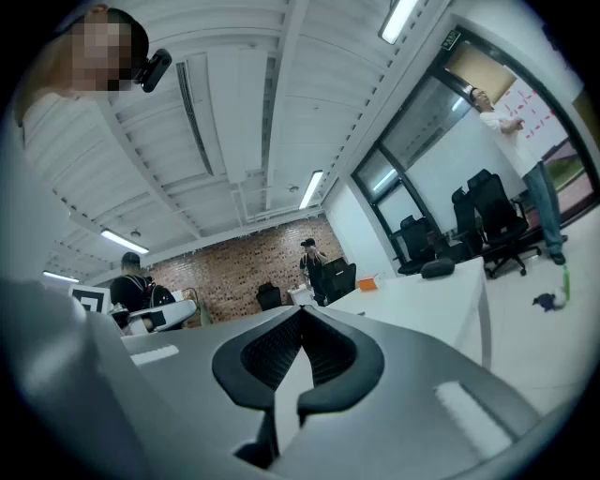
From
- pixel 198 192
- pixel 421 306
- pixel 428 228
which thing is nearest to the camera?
pixel 421 306

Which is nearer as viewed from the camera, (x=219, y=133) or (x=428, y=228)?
(x=219, y=133)

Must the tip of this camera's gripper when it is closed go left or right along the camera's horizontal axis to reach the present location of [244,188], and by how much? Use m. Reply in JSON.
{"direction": "left", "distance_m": 1.031}

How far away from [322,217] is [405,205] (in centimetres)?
225.7

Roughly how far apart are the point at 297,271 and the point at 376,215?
215.7 centimetres

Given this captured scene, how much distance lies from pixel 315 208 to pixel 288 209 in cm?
93.7

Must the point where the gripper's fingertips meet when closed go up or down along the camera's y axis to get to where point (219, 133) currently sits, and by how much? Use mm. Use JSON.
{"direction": "up", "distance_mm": 1093}

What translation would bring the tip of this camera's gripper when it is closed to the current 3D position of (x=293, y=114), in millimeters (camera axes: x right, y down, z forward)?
(-66, -1656, 1397)

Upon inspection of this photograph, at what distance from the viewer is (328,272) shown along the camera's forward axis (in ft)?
5.015

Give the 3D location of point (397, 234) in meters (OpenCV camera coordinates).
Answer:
(1.861, -0.041, 2.346)

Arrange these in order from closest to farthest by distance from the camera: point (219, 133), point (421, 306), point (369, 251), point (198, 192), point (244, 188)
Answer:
point (421, 306) < point (219, 133) < point (198, 192) < point (244, 188) < point (369, 251)

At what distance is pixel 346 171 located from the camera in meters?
2.813

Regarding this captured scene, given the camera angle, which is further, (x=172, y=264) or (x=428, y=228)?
(x=172, y=264)

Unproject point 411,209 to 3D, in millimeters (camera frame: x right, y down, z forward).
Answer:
(1894, -467, 2003)

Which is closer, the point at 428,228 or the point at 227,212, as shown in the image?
the point at 428,228

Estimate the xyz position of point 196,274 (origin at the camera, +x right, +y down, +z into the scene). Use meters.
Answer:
(-2.318, 0.839, 2.701)

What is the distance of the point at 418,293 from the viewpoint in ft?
1.438

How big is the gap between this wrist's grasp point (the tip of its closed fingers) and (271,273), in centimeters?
317.7

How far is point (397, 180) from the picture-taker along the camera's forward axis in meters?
2.017

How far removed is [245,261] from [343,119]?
10.987 feet

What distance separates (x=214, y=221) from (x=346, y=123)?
3.326m

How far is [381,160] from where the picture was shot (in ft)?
7.314

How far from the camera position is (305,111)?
58.83 inches

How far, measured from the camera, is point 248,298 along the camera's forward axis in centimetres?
279.1

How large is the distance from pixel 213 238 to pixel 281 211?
1.784 meters

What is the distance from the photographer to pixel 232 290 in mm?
2767

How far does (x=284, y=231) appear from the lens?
360.9 cm
